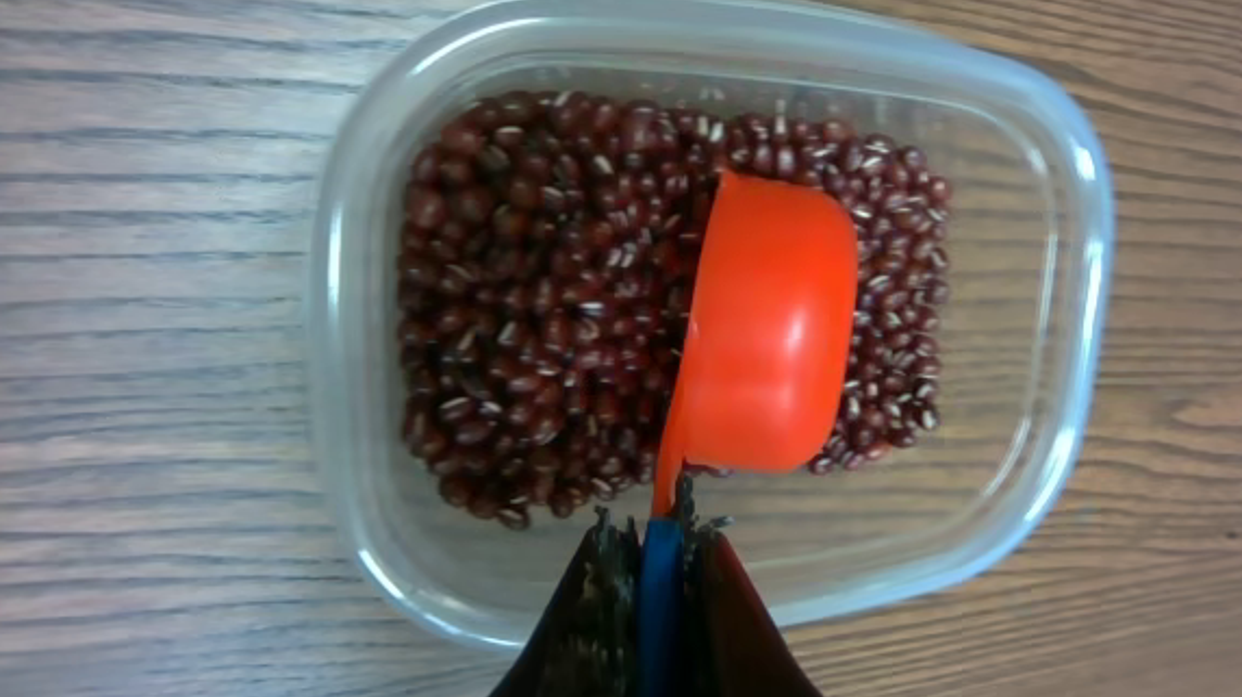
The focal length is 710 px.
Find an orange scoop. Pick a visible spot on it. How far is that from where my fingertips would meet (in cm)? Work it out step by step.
Where the fingertips would meet: at (677, 568), depth ~ 9.5 cm
Orange scoop: at (754, 324), depth ~ 13.0 cm
Forward = object depth - fingertip depth = 13.0 - 9.5 = 3.5 cm
Right of the fingertips ~ 1.4 cm
Down from the fingertips ~ -3.2 cm
Total distance = sqrt(forward**2 + right**2 + down**2) = sqrt(3.5**2 + 1.4**2 + (-3.2)**2) = 4.9 cm
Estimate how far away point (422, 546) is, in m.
0.186
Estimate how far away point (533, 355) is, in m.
0.149
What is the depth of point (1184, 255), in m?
0.266
